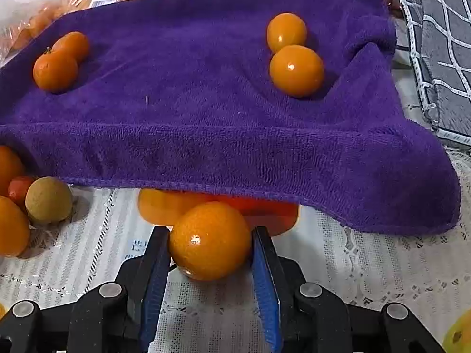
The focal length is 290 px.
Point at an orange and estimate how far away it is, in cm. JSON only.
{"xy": [210, 240], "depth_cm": 10.4}
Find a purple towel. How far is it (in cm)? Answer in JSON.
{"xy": [186, 103], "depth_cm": 19.3}
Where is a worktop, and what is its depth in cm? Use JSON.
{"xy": [371, 265], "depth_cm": 10.9}
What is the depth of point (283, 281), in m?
0.08
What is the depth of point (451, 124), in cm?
12.6
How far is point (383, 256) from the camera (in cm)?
11.0
